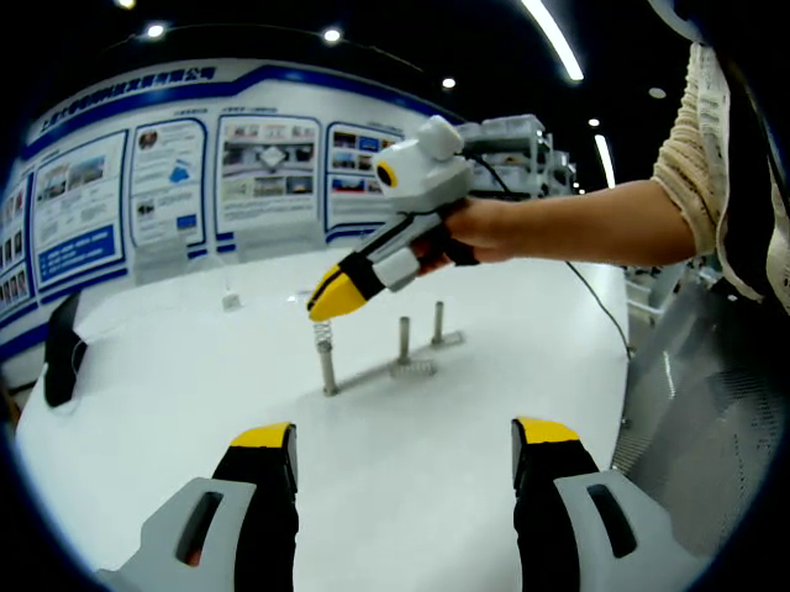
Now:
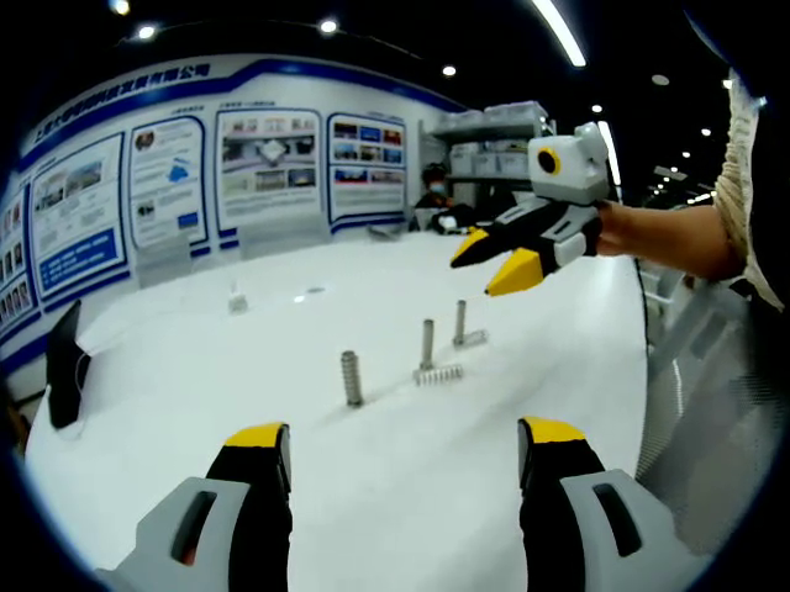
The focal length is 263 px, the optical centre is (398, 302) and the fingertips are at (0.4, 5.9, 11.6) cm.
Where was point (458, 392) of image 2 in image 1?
[430, 386]
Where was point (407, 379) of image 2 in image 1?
[383, 372]
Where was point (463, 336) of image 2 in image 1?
[441, 336]
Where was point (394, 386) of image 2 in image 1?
[369, 378]
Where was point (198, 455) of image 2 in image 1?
[186, 440]
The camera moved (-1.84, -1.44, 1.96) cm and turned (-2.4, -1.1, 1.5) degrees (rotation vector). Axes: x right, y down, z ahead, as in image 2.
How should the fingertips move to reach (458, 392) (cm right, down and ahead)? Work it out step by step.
Match in image 1: (430, 386)
Lens distortion: too large to triangulate
Depth ≈ 24.7 cm
Right of the camera ≈ 5.9 cm
Down from the camera ≈ 9.1 cm
From the fingertips = (right, down, depth) - fingertips = (5.9, 9.1, 24.7) - (0.4, 5.9, 11.6) = (5.5, 3.2, 13.1) cm
Between the fingers? no
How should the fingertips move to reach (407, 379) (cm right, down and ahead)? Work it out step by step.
Match in image 1: (383, 372)
Lens distortion: small
Without the rotation = (383, 372) rotated by (2.4, 1.1, -1.5) degrees = (390, 361)
Disparity in y = 361 - 379 = -18 px
Pixels from centre = 361 - 302 = 59 px
Depth = (focal length · move down - pixels from centre · move ahead) / disparity = (263 · (-1.44) - 59 · 1.96) / (-18) = (-378.72 - 115.64) / (-18) = -494.36 / (-18) = 27.5 cm
Right of the camera ≈ 1.0 cm
Down from the camera ≈ 8.3 cm
From the fingertips = (right, down, depth) - fingertips = (1.0, 8.3, 27.5) - (0.4, 5.9, 11.6) = (0.6, 2.4, 15.9) cm
Between the fingers? no
